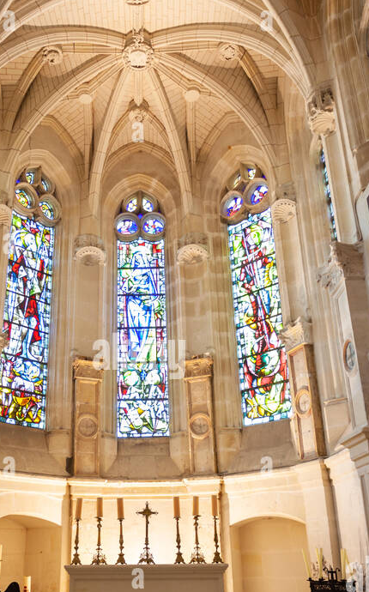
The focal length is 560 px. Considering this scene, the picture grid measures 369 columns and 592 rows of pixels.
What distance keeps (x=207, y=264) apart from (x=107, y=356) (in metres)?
3.02

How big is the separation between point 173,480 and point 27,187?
24.0ft

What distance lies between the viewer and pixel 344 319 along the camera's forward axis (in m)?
7.27

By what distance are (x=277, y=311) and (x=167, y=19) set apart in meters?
6.22

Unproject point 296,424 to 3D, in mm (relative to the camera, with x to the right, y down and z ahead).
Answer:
(1904, 2221, 9465)

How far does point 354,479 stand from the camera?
729 cm

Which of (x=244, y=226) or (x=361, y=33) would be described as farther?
(x=244, y=226)

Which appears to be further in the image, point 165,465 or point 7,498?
point 165,465

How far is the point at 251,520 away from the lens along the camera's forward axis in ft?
33.0

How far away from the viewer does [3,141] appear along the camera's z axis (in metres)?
12.0

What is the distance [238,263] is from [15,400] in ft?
18.7

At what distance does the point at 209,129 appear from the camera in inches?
561

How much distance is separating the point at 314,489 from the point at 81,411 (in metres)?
4.81

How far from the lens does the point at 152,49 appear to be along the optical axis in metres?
12.5

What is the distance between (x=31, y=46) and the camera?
11.2 meters

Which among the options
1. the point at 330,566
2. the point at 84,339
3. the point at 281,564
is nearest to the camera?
the point at 330,566

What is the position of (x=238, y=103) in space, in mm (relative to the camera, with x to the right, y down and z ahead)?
(1059, -3864, 12637)

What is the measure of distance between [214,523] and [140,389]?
342cm

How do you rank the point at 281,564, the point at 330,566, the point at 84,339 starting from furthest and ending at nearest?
the point at 84,339
the point at 281,564
the point at 330,566

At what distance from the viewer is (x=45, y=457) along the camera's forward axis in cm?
1034

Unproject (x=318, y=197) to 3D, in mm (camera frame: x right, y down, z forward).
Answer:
(2317, -1623, 10485)

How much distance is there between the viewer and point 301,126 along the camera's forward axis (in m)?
11.8

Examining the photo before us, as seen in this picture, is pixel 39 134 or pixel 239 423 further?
pixel 39 134
